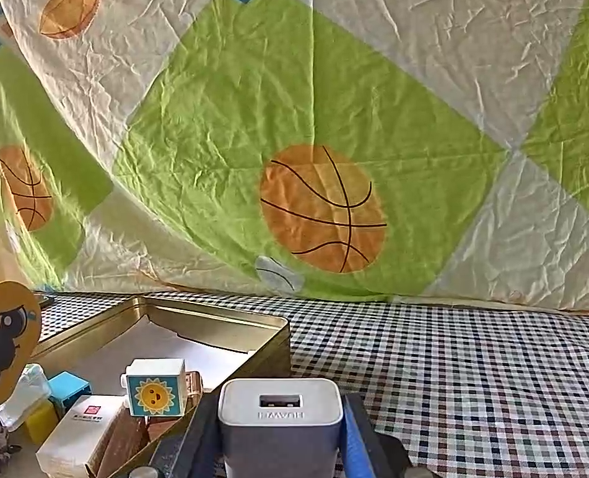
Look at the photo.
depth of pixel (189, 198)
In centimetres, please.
Pixel (189, 198) sits about 50.1 cm away.

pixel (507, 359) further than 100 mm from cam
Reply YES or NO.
YES

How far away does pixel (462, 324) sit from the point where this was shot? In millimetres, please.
Depth: 418 mm.

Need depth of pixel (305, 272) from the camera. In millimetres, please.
That's 496 mm.

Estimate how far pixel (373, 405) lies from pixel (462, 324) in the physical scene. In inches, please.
~7.9 in

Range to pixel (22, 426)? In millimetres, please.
The camera is 201 mm from pixel (22, 426).

